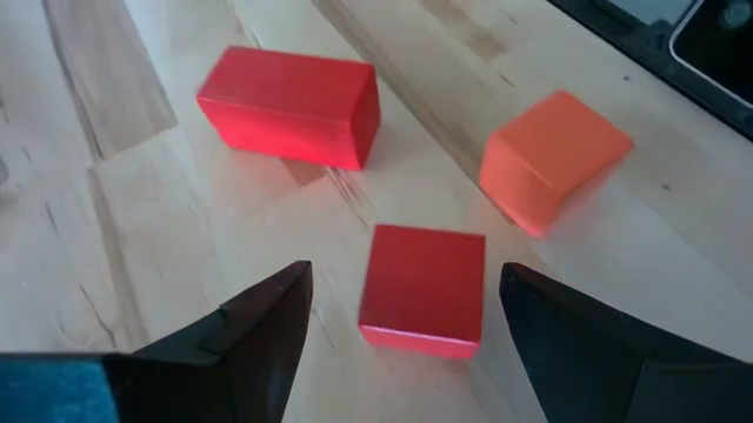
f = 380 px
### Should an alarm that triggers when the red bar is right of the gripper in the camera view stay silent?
yes

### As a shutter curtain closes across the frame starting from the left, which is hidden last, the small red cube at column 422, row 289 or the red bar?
the small red cube

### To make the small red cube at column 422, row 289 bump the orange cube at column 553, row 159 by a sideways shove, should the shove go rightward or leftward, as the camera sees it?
rightward

